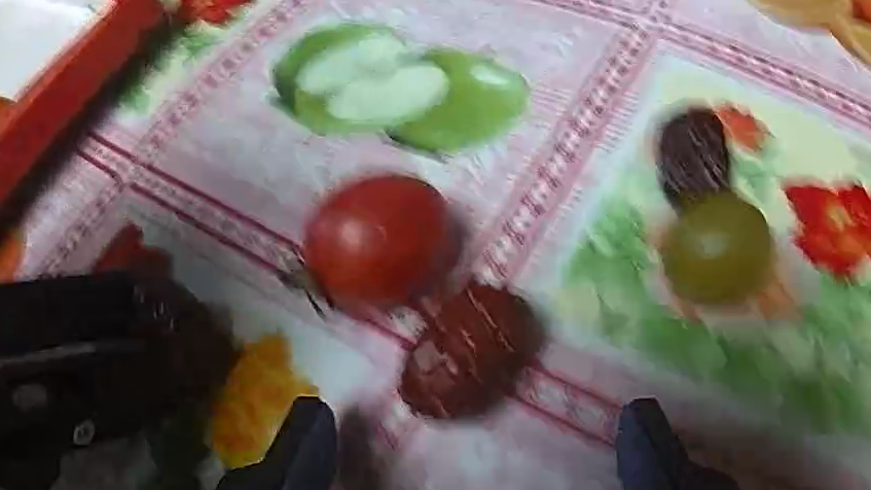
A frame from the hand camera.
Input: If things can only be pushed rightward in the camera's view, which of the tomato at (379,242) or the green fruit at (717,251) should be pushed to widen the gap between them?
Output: The green fruit.
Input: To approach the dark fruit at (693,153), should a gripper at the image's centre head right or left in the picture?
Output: Right.
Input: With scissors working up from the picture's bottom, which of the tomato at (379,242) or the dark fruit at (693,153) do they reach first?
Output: The tomato.
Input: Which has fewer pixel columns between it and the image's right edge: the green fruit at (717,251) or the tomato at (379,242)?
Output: The green fruit.
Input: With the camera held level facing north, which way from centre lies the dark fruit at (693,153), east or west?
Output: East.
